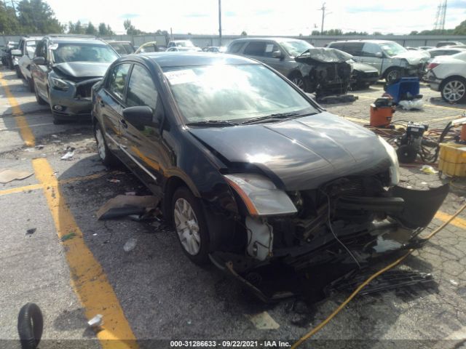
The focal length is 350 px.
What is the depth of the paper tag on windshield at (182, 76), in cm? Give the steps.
Edge pixels: (166, 78), (197, 75)
Physical size: about 30.7 cm
Size in pixels = sqrt((197 - 166)^2 + (78 - 75)^2) = 31 px
Depth = focal length * physical size / size in pixels = 350 * 30.7 / 31 = 346.6 cm
